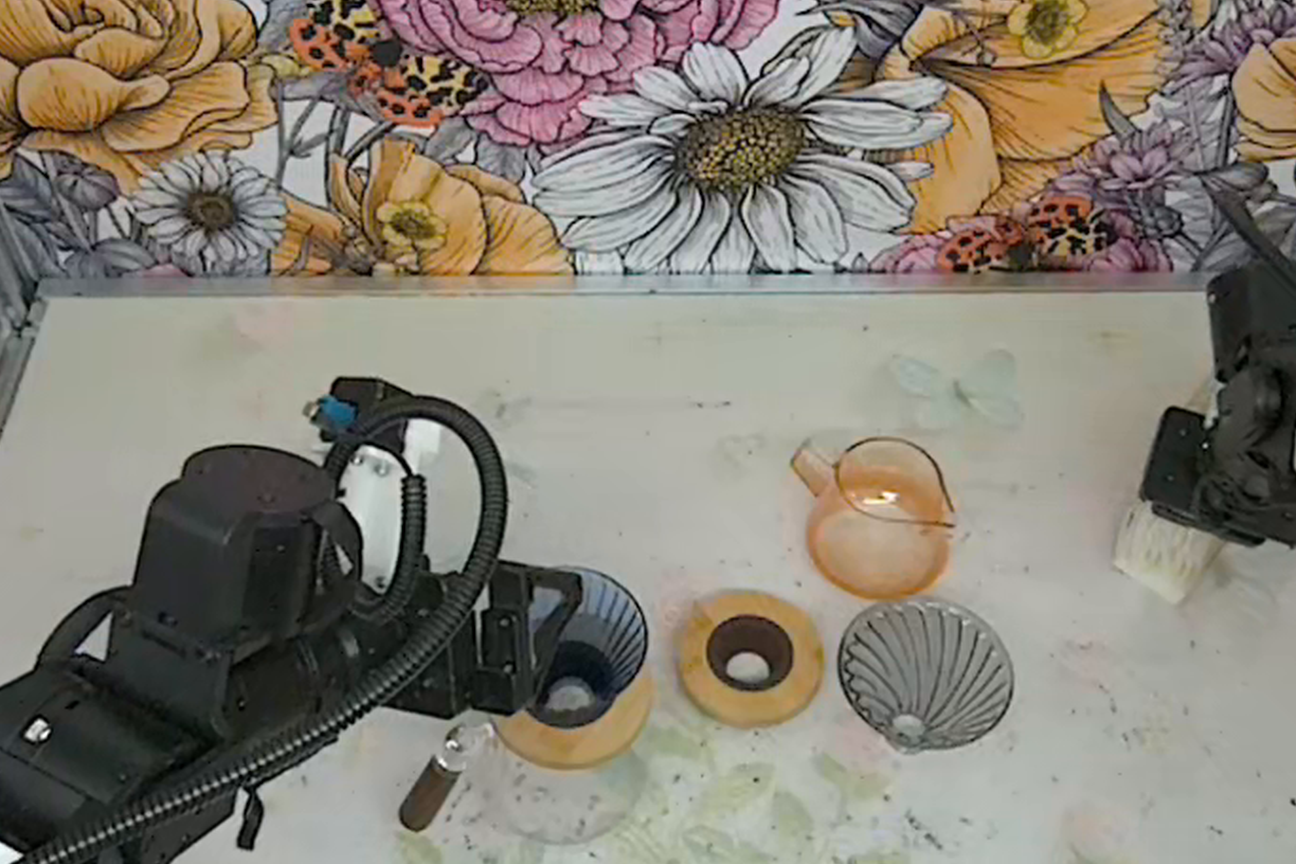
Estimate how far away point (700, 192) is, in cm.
121.2
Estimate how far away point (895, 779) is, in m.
0.953
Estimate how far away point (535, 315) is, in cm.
123.0
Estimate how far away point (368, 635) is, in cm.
61.1
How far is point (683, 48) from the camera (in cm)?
110.3
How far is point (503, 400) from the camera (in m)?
1.157
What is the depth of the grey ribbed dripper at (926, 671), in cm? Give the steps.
Actual span ~ 10.7 cm
Edge pixels: (869, 727), (982, 615)
Span in pixels = sqrt((982 - 869)**2 + (727 - 615)**2) = 159 px
Focal length ~ 1440 px
Distance from the camera = focal length * actual span / span in pixels = 1440 * 10.7 / 159 = 96.9 cm
